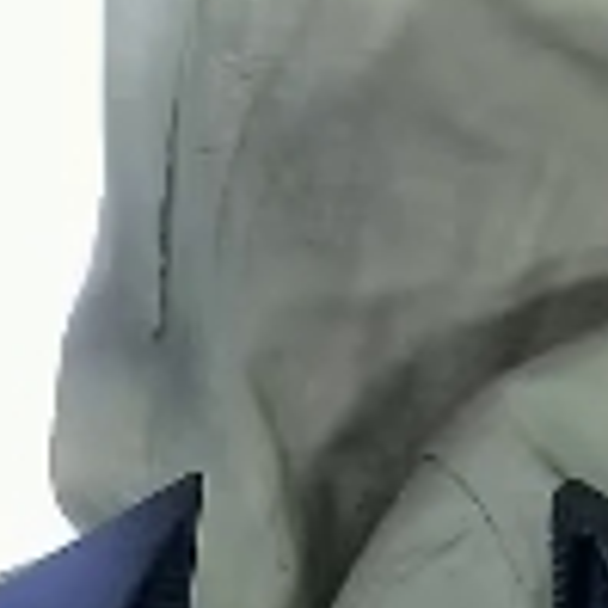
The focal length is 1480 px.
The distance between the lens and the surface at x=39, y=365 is 283 mm.
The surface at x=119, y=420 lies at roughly 290 mm from the camera.
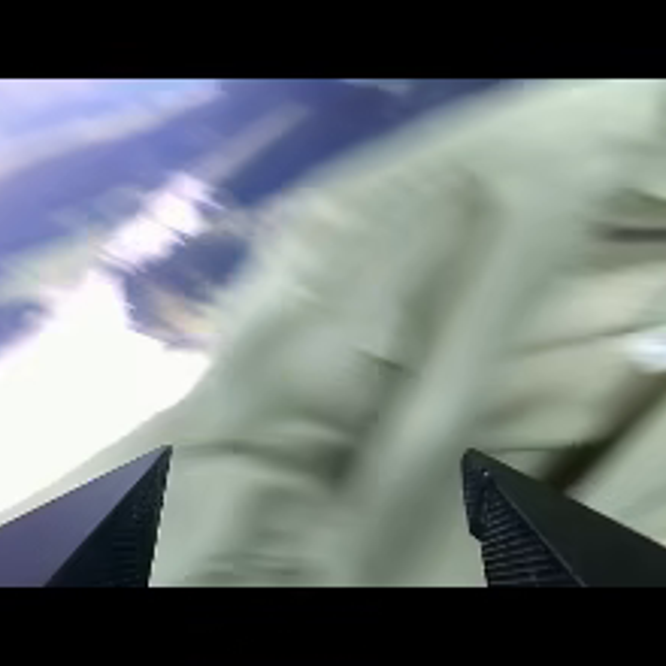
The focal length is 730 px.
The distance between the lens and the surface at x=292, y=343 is 498 mm.
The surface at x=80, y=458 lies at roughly 440 mm from the camera.
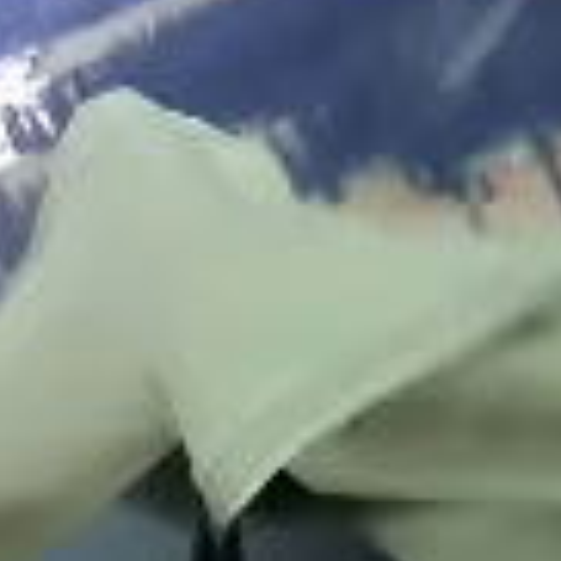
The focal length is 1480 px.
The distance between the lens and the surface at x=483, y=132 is 570 mm.
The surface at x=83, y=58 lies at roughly 514 mm from the camera.
